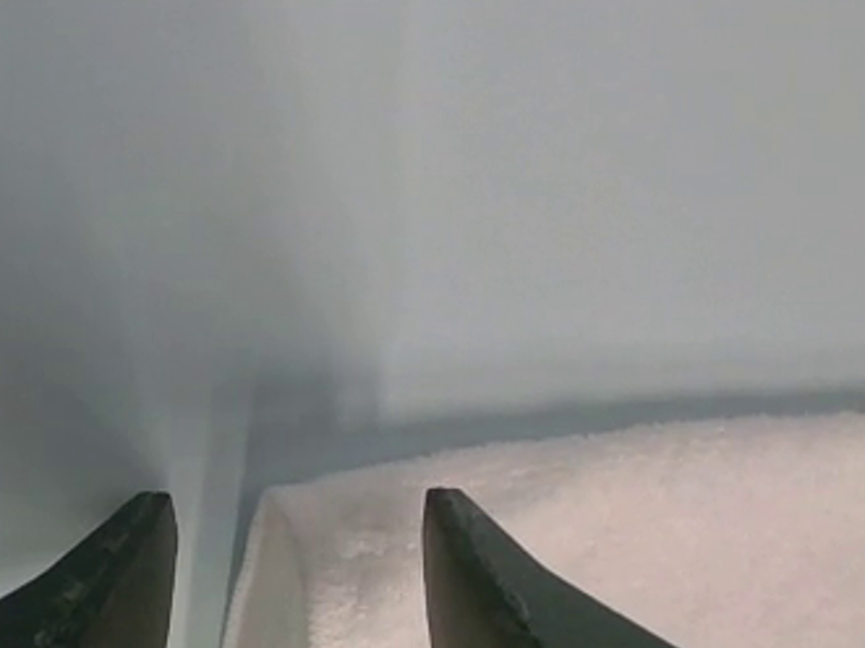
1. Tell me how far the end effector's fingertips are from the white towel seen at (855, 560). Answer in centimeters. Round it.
17 centimetres away.
